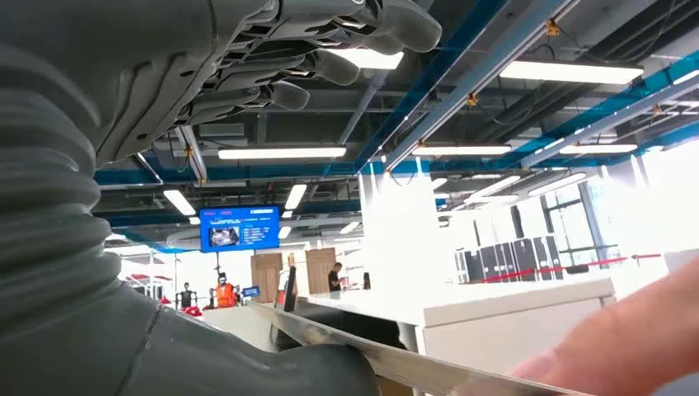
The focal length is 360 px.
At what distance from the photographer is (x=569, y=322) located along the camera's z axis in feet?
0.989

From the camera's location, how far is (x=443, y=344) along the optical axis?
0.281 metres
